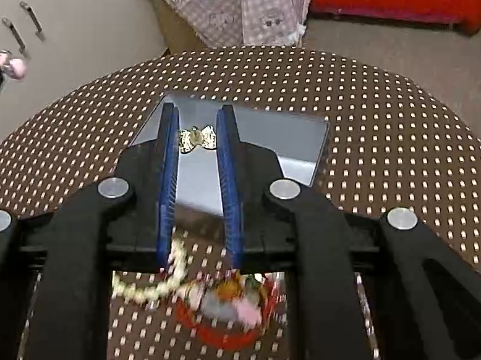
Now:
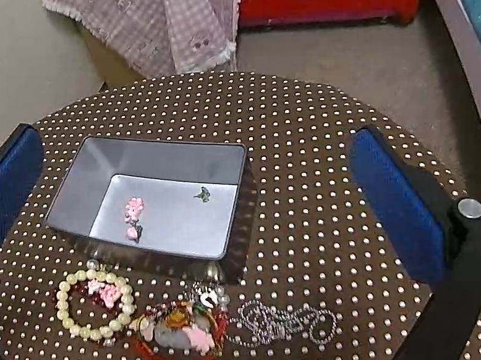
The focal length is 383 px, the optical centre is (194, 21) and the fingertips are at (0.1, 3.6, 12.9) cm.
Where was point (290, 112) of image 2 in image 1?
[367, 97]
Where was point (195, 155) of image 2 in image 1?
[277, 123]
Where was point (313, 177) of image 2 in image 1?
[382, 165]
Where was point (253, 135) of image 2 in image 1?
[329, 115]
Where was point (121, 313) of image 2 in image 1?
[171, 277]
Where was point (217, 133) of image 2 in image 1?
[294, 108]
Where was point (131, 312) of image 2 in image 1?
[182, 277]
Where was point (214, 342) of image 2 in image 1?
[261, 318]
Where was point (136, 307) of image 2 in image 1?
[187, 272]
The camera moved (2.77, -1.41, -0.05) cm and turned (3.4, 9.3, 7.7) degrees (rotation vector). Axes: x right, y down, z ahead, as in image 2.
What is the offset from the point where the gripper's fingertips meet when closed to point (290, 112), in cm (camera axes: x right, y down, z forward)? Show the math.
In image 1: (367, 97)
Lens distortion: too large to triangulate
Depth ≈ 36.2 cm
Right of the camera ≈ 9.4 cm
Down from the camera ≈ 9.0 cm
Offset = (right, down, depth) − fingertips = (9.4, 9.0, 36.2) − (0.1, 3.6, 12.9) = (9.3, 5.4, 23.3) cm
Between the fingers? no
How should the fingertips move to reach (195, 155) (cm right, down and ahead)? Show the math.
In image 1: (277, 123)
Lens distortion: too large to triangulate
Depth ≈ 29.0 cm
Right of the camera ≈ 0.1 cm
Down from the camera ≈ 10.7 cm
Offset = (right, down, depth) − fingertips = (0.1, 10.7, 29.0) − (0.1, 3.6, 12.9) = (0.0, 7.1, 16.1) cm
Between the fingers? no
